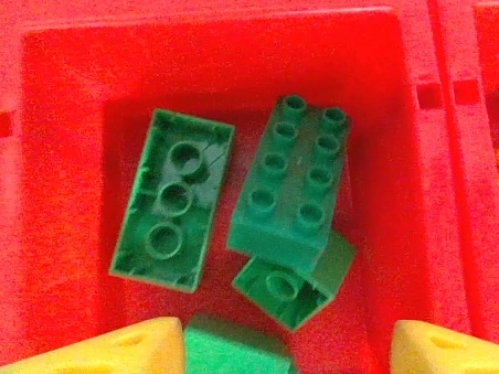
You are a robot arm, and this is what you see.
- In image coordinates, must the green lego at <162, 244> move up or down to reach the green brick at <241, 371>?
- down
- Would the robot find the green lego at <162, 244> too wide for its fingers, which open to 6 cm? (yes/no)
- no
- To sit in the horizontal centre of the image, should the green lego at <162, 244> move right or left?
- right
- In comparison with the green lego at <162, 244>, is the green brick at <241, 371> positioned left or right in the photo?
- right
